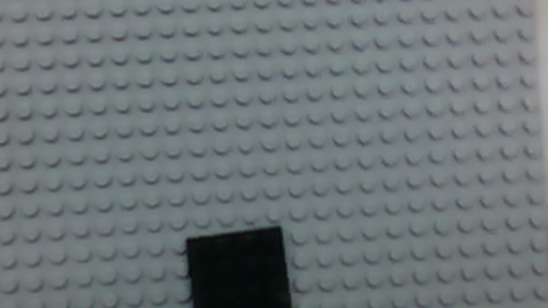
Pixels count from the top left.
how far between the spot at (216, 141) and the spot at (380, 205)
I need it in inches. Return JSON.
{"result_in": 2.3}
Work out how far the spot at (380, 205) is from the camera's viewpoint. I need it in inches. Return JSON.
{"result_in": 11.4}
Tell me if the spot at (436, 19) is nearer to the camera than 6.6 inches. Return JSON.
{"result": false}
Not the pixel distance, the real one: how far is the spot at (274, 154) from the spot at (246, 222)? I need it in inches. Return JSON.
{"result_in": 1.0}
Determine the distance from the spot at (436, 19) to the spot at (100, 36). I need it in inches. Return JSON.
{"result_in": 4.4}
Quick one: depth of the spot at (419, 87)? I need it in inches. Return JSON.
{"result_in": 11.4}
